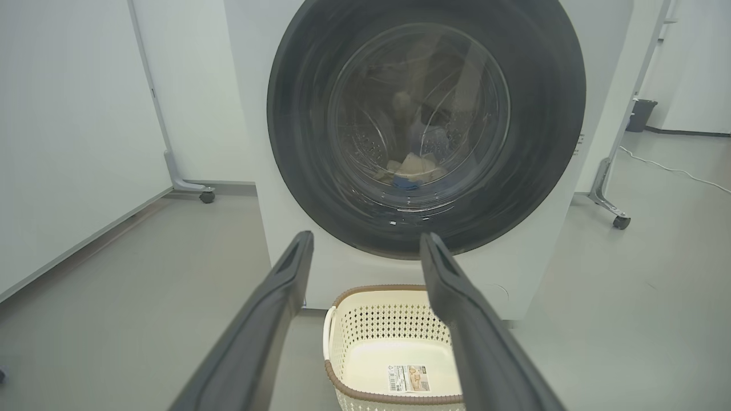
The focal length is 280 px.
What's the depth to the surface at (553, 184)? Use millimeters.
444
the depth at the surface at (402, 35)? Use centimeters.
43
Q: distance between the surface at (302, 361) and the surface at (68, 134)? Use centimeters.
102
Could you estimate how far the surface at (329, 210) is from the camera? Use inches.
20
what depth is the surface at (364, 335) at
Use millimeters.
624
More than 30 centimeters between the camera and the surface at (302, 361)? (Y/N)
Y
